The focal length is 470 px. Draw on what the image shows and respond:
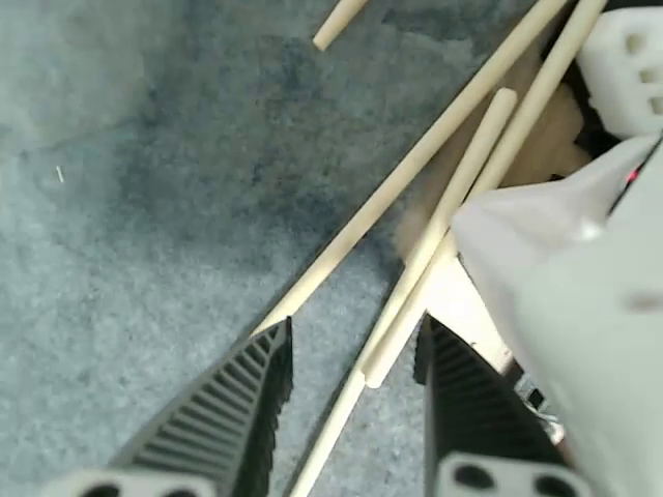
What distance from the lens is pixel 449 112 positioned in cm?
12.5

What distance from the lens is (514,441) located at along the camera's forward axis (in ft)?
0.267

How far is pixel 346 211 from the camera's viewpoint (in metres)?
0.136

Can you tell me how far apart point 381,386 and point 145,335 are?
7.9cm

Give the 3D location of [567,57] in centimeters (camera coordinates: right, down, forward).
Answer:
(5.9, -4.8, 11.7)

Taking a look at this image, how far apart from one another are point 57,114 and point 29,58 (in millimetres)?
15

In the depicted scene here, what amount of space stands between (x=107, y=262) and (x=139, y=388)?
4.5cm

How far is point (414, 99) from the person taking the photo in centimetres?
12.7

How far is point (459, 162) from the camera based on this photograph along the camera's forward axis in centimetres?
13.3

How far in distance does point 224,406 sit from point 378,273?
0.066 metres

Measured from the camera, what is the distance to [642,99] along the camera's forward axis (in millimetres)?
113

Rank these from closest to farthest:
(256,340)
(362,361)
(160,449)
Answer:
1. (160,449)
2. (256,340)
3. (362,361)

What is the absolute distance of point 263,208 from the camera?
13.4cm

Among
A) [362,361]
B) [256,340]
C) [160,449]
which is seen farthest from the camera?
[362,361]

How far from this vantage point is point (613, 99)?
116 millimetres

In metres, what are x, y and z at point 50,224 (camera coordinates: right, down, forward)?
(-0.079, -0.007, 0.133)

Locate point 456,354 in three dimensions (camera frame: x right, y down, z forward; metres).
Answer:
(0.029, 0.024, 0.108)

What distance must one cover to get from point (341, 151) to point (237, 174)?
30 millimetres

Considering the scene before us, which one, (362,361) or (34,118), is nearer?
(34,118)

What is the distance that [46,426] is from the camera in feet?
0.516

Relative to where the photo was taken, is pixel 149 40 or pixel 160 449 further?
pixel 149 40

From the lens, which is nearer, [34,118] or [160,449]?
[160,449]

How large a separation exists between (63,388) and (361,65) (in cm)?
13.6
